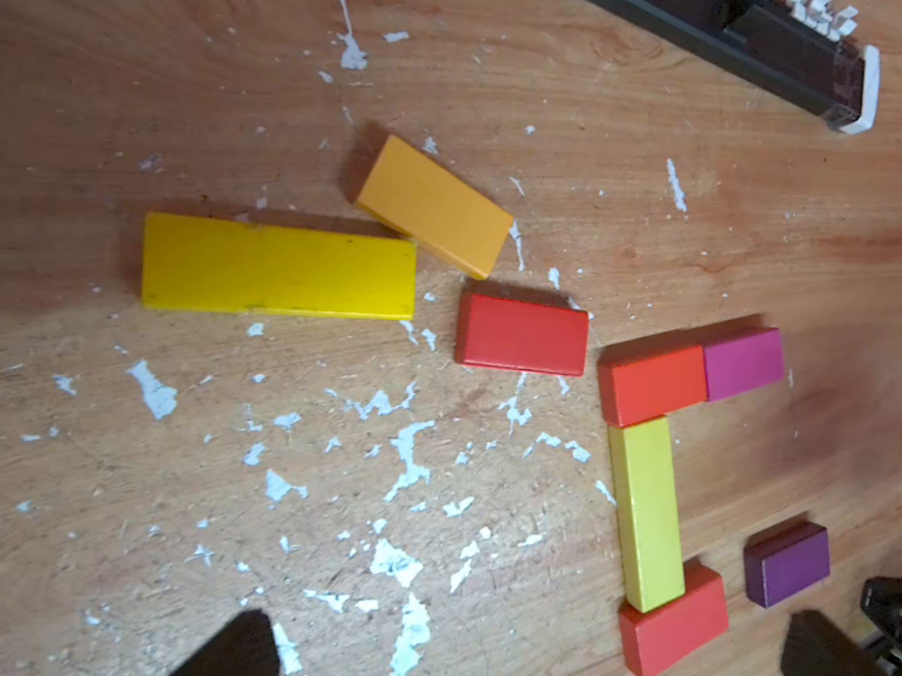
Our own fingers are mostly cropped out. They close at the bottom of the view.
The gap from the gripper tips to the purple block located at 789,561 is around 29.0 cm.
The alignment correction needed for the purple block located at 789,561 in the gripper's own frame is 15.5 cm right and 17.6 cm down.
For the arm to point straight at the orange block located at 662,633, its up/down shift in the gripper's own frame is 16.9 cm down.
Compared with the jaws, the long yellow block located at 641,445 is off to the right.
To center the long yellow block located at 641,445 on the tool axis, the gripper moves 5.7 cm right and 8.5 cm down.
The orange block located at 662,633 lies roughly 21.9 cm from the fingertips.
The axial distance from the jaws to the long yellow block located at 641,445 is 15.7 cm.
